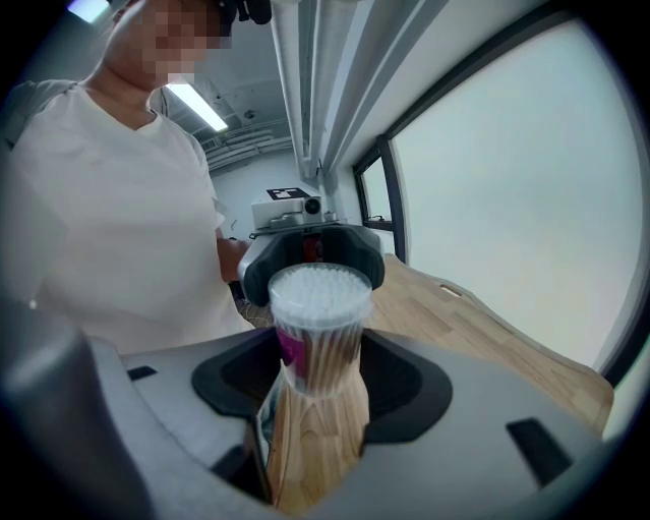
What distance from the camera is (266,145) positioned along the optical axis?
6.857ft

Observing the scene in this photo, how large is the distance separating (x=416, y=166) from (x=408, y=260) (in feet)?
2.896

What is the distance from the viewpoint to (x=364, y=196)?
2082mm

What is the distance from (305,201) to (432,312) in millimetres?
562

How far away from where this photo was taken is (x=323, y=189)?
2637mm

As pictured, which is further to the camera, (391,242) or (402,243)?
(391,242)

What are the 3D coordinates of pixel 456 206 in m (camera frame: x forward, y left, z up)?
(0.753, -0.819, 0.328)

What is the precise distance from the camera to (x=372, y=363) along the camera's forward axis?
0.240ft

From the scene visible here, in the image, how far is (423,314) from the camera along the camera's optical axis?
472 millimetres

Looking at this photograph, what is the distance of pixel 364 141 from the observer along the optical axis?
124.9cm

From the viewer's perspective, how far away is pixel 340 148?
1606mm

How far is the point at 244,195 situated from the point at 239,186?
0.207m

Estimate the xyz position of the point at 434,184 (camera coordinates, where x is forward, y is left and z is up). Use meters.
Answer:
(0.873, -0.773, 0.521)

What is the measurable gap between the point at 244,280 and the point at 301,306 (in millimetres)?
34

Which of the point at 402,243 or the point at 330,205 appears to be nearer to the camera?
the point at 402,243

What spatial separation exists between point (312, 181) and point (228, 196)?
1637 millimetres

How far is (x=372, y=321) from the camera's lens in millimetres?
514

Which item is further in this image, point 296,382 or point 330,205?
point 330,205

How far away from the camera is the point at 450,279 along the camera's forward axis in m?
0.943

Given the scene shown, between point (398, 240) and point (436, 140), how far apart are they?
920 mm

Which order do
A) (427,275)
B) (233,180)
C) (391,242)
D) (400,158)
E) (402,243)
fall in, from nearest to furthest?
1. (427,275)
2. (400,158)
3. (402,243)
4. (391,242)
5. (233,180)

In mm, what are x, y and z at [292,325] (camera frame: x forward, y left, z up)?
(67, 15, -30)

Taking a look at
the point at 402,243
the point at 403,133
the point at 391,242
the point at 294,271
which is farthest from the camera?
the point at 391,242
